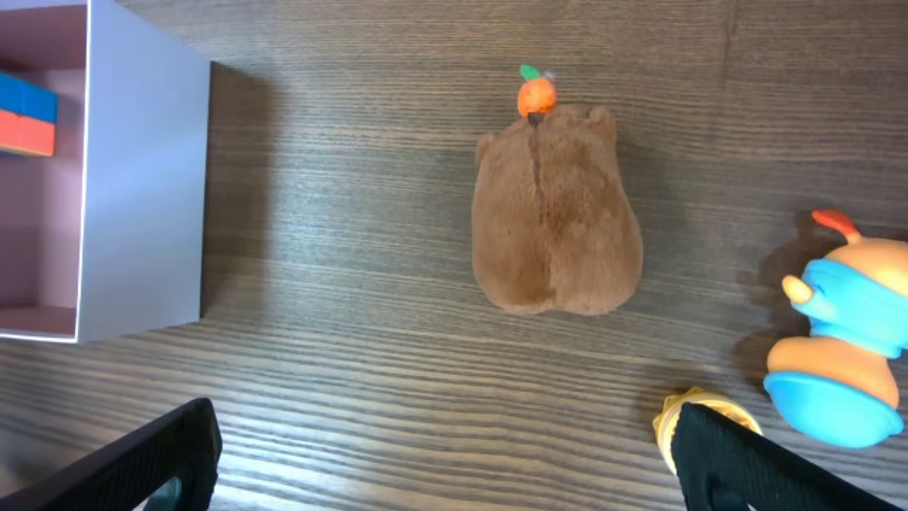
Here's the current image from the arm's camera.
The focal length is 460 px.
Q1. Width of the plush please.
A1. 75 millimetres

